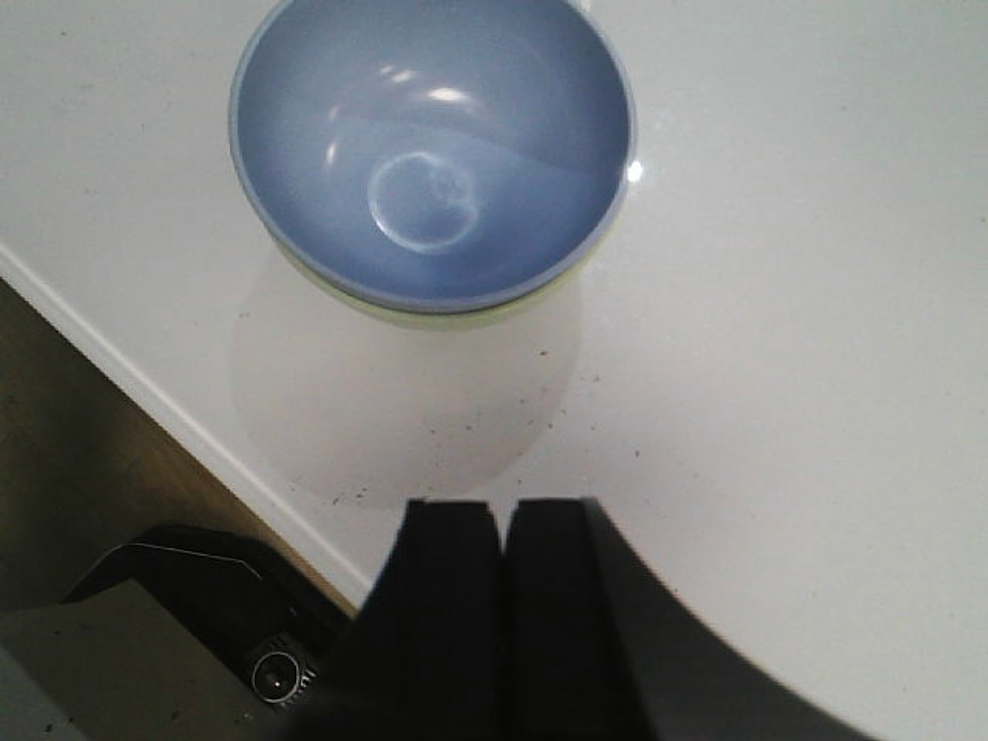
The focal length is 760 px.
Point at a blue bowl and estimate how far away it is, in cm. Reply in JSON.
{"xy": [429, 147], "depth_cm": 32.0}
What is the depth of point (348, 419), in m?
0.298
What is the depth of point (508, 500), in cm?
28.8
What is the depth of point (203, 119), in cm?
34.0
